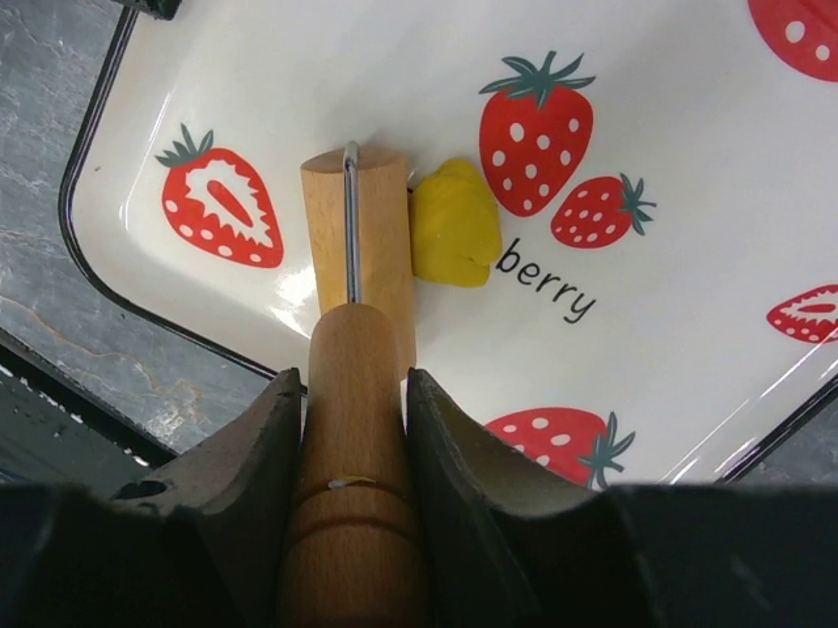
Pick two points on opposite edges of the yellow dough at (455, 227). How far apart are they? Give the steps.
Actual span ≈ 5.3 cm
Edges: (452, 160), (458, 285)
Span in pixels = sqrt((458 - 452)^2 + (285 - 160)^2) = 125 px
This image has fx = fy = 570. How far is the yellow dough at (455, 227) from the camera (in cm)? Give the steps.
Distance = focal length * actual span / span in pixels = 570 * 5.3 / 125 = 24.2 cm
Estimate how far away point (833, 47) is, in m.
0.216
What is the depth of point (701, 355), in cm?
27.8
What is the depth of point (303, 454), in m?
0.120
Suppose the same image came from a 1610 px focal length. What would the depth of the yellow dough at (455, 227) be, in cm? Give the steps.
Distance = focal length * actual span / span in pixels = 1610 * 5.3 / 125 = 68.3 cm
